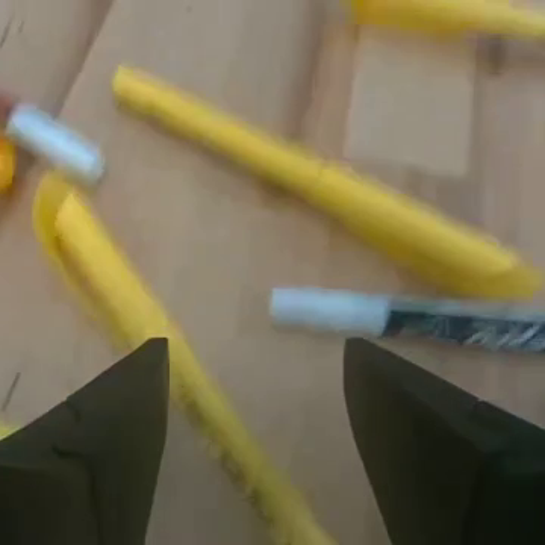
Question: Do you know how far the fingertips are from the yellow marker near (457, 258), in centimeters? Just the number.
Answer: 6.2

